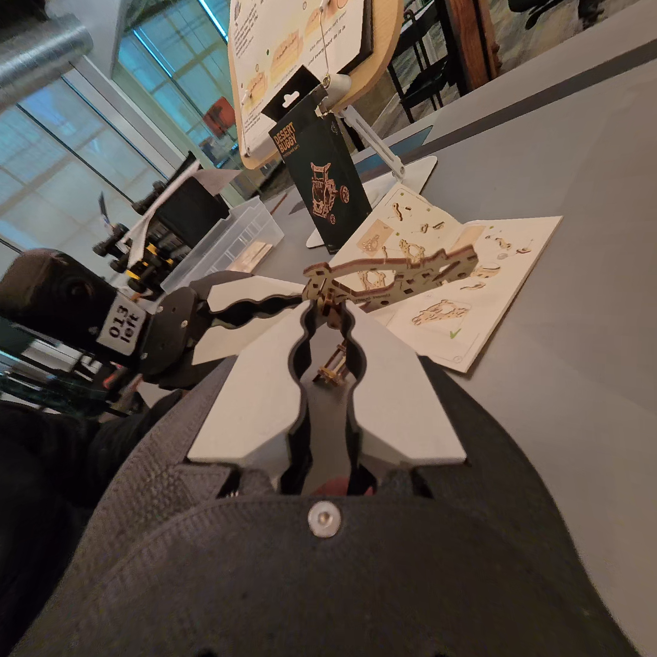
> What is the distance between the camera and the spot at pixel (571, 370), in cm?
roughly 16.5 centimeters
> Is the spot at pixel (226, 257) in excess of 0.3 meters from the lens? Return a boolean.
true
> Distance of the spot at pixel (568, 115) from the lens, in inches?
roughly 12.0 inches
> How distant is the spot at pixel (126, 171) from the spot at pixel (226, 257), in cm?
roughly 524.0 centimeters
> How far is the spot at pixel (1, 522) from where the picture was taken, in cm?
roughly 19.7 centimeters
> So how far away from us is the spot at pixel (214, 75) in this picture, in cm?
roughly 485.9 centimeters
